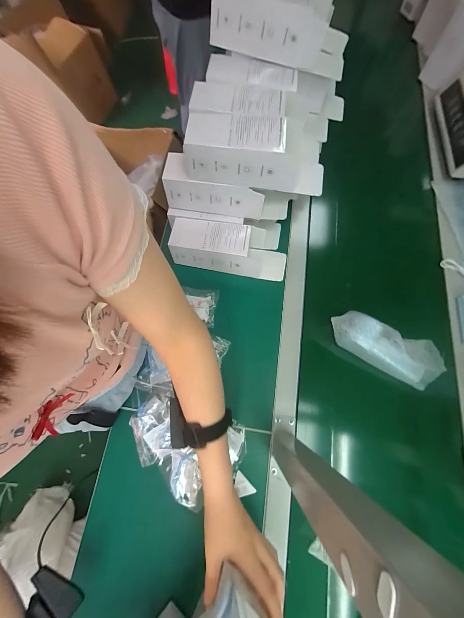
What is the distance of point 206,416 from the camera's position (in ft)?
1.015

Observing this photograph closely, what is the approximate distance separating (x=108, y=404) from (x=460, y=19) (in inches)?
48.41

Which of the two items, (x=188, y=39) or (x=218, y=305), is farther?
(x=188, y=39)

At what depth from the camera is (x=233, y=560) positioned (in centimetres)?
28.2

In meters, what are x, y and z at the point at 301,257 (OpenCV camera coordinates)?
(0.161, -0.120, 0.570)

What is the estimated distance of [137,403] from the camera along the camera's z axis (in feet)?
1.504

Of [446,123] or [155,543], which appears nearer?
[155,543]

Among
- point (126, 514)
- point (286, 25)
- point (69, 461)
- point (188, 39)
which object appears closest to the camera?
point (286, 25)

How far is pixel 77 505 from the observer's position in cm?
100.7

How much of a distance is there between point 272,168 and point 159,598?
0.714m

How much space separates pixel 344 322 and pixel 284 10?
51.4cm

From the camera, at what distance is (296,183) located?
17.56 inches

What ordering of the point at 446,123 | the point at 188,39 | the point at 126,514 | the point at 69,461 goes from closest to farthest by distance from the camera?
the point at 126,514 → the point at 446,123 → the point at 188,39 → the point at 69,461

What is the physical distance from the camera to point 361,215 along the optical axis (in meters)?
1.208

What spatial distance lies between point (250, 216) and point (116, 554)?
2.151 feet

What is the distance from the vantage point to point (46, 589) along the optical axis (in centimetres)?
31.5

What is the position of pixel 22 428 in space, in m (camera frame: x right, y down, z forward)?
(-0.173, 0.098, 0.204)

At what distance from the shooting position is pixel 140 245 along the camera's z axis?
0.594 ft

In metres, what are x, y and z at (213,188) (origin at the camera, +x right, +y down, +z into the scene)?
(-0.035, -0.228, 0.466)

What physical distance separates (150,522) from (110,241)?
0.528 metres

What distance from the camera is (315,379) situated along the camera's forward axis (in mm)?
686

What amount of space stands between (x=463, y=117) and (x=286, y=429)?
2.889 ft
